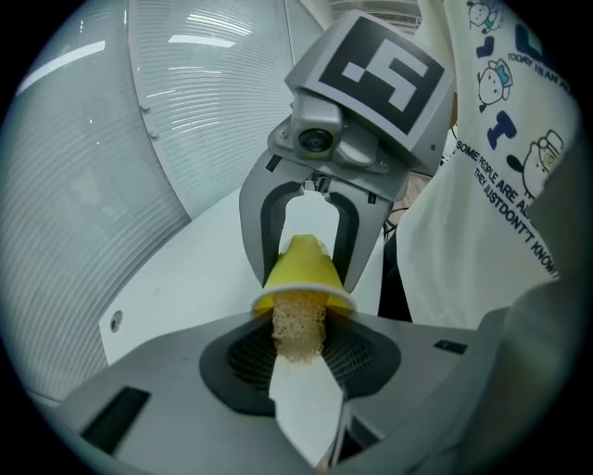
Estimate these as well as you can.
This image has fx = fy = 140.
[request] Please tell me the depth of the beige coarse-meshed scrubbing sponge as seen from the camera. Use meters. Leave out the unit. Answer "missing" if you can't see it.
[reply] 0.070
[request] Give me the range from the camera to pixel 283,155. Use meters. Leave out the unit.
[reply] 0.101
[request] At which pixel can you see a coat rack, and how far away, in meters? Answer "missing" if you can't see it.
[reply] missing
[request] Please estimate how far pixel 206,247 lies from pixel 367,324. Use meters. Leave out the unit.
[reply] 0.389
